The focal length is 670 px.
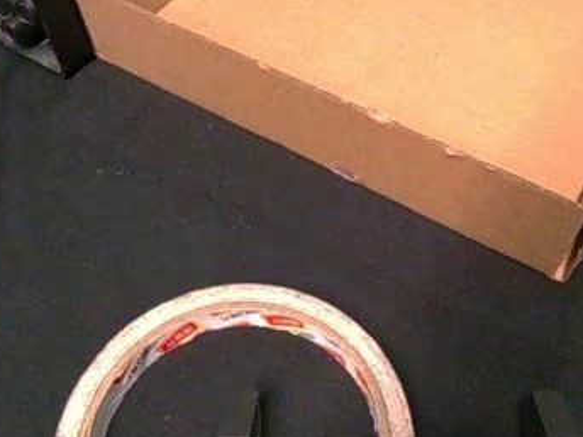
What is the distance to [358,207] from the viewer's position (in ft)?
0.739

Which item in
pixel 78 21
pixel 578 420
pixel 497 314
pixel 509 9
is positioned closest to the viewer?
pixel 578 420

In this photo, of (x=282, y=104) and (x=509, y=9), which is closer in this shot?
(x=282, y=104)

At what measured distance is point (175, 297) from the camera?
21.1 cm

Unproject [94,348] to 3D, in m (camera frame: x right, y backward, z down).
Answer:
(-0.057, -0.203, 0.038)

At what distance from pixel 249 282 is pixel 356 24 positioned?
126mm

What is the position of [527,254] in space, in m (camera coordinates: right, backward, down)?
(0.074, -0.203, 0.011)

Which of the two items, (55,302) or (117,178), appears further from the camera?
(117,178)

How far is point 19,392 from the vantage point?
19.7 cm

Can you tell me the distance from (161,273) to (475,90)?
135 mm

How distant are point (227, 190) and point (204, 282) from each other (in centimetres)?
3.6

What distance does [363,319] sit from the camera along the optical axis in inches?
7.94

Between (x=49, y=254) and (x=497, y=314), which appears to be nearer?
(x=497, y=314)

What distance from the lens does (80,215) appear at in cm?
23.1

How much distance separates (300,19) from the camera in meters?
0.280

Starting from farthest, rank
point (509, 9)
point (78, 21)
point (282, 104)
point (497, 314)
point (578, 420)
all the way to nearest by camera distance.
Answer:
1. point (509, 9)
2. point (78, 21)
3. point (282, 104)
4. point (497, 314)
5. point (578, 420)

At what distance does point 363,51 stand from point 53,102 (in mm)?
120

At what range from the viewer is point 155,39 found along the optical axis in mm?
239

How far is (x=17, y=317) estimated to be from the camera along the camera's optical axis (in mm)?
210

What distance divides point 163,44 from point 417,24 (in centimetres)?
10.6

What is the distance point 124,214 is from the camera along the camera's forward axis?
230mm

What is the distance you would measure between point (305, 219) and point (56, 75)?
0.394 ft

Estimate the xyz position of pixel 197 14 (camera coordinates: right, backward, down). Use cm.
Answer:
(-3.9, -28.6, -8.6)
